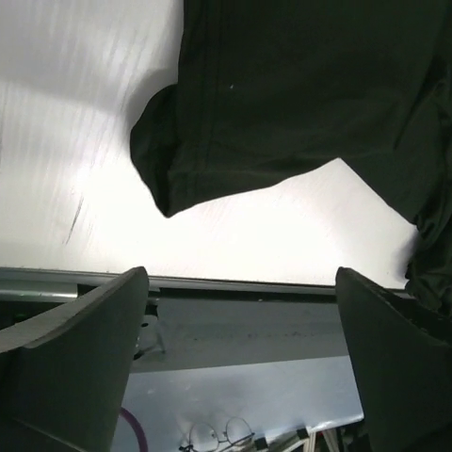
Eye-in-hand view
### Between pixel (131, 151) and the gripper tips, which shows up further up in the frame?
pixel (131, 151)

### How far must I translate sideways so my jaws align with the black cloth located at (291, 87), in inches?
1.1 inches to the right

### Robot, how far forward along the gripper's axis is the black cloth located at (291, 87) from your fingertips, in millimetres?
approx. 80 millimetres

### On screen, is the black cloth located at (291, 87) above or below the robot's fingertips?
above

